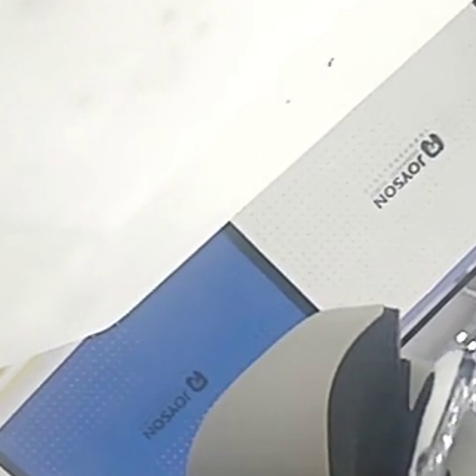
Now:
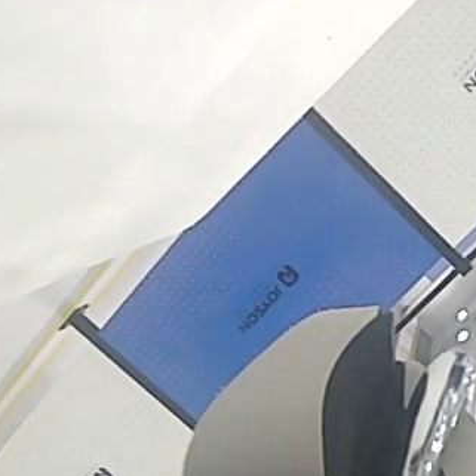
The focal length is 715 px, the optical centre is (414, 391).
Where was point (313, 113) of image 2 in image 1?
[230, 227]
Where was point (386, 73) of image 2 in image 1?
[299, 188]
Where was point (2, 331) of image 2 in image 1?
out of view
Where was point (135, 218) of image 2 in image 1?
[57, 319]
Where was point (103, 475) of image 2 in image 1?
out of view
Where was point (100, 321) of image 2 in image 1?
out of view
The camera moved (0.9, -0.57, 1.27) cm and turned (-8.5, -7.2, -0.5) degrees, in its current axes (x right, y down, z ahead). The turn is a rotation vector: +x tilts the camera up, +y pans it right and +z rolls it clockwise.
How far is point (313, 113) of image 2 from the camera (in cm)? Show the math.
Same point in image 1: (230, 227)
Lens distortion: small
Corrected for the turn = (230, 227) rotated by (8.5, 7.2, 0.5) degrees = (319, 115)
Disparity in x = 319 - 313 = 6 px, too small to triangulate
Estimated depth ≈ 303.5 cm
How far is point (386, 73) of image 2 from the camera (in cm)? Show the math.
Same point in image 1: (299, 188)
Lens distortion: small
Corrected for the turn = (299, 188) rotated by (8.5, 7.2, 0.5) degrees = (388, 70)
Disparity in y = 70 - 73 = -3 px, too small to triangulate
Estimated depth ≈ 295.2 cm
